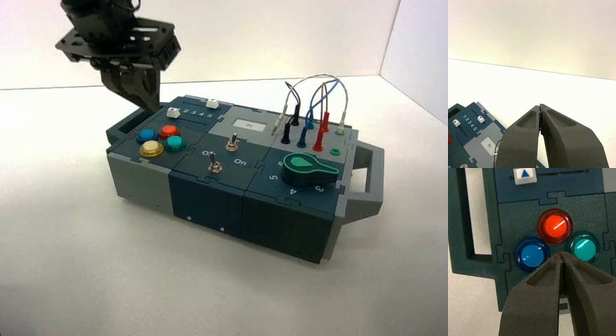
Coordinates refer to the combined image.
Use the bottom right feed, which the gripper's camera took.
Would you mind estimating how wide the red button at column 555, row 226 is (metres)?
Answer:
0.03 m.
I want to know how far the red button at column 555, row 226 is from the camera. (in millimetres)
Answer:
191 mm.
